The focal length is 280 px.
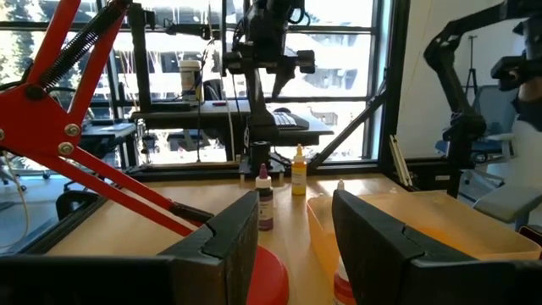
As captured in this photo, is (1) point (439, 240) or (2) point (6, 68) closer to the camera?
(1) point (439, 240)

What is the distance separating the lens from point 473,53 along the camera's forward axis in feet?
8.061

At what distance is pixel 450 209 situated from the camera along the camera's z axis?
0.461 m

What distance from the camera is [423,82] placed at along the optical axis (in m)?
2.694

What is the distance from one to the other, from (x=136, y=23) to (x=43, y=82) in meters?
1.054

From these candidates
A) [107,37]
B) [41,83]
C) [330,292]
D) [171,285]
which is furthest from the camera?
[330,292]

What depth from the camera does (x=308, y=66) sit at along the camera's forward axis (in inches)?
21.17

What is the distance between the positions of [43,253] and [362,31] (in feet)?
8.392

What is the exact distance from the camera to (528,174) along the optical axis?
2.227 meters

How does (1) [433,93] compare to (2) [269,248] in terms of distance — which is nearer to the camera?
(2) [269,248]

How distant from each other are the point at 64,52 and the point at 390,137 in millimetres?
783

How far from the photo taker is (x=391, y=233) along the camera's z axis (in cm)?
6.9

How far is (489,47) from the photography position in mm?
2331

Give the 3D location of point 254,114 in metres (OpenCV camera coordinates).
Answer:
(-0.050, -0.106, 0.714)

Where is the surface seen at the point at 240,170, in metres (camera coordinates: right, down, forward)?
(-0.093, 0.042, 0.760)

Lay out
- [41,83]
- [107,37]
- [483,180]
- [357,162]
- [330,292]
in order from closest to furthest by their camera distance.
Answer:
[41,83], [107,37], [330,292], [357,162], [483,180]

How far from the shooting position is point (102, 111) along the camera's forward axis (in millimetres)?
2394

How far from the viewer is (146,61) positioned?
1096 mm

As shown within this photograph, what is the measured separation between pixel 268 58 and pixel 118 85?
221.9cm

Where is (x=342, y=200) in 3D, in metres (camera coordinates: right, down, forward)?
(0.025, 0.016, 0.098)

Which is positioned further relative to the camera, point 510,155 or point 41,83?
point 510,155

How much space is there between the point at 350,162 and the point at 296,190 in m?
0.270

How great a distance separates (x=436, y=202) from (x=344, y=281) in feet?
1.084
